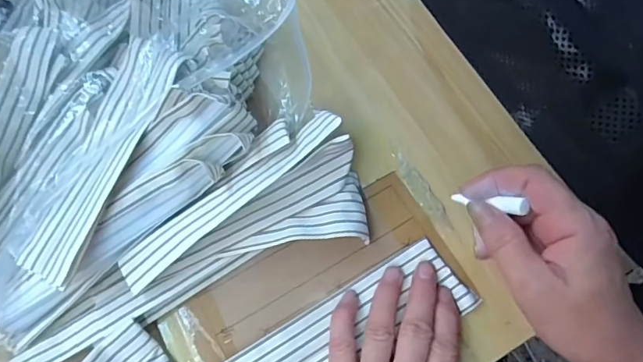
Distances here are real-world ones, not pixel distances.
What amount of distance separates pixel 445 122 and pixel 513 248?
133 mm

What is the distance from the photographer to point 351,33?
0.398 m

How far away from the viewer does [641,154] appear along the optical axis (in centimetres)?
29.4

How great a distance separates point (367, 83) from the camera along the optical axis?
38.2 cm

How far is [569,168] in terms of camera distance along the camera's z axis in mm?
330

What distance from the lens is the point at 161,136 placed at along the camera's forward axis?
0.314m

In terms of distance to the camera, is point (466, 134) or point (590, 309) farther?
point (466, 134)

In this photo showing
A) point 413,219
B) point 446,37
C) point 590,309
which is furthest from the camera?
point 446,37

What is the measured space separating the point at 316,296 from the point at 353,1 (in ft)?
0.796

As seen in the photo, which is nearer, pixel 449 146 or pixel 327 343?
pixel 327 343

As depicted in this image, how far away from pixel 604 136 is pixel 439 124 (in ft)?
0.356

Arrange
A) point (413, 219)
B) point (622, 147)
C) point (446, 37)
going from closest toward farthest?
point (622, 147) → point (413, 219) → point (446, 37)

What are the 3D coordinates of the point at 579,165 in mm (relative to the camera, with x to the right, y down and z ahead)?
(168, -10, 321)

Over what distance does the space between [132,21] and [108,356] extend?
0.760 ft

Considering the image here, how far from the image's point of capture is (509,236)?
26.4 centimetres

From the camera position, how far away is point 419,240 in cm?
33.5

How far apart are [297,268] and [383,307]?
2.54 inches

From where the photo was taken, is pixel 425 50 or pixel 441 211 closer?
pixel 441 211

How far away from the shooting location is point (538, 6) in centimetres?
31.1

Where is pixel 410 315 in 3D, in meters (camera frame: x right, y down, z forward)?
(0.055, 0.082, 0.302)

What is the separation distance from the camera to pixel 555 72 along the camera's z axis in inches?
12.23

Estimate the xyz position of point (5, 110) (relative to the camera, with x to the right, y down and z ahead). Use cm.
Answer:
(-21.1, -4.7, 32.6)

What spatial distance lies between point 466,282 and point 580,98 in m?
0.136
